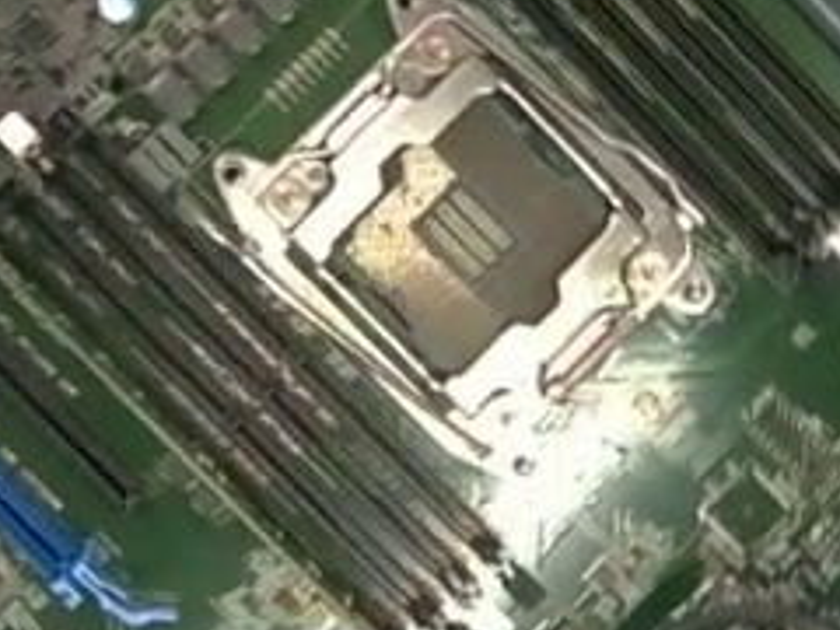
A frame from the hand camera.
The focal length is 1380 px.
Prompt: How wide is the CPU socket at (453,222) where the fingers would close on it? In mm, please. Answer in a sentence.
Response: Side to side, the width of the CPU socket at (453,222) is about 86 millimetres.

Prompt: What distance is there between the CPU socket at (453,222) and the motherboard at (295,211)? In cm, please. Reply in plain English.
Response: Straight-line distance, the CPU socket at (453,222) to the motherboard at (295,211): 3.7 centimetres.

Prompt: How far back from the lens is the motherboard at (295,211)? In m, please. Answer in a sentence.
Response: The estimated depth of the motherboard at (295,211) from the camera is 0.314 metres.

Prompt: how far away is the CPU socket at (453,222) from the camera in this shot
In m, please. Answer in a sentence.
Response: The CPU socket at (453,222) is at a depth of 0.319 metres.

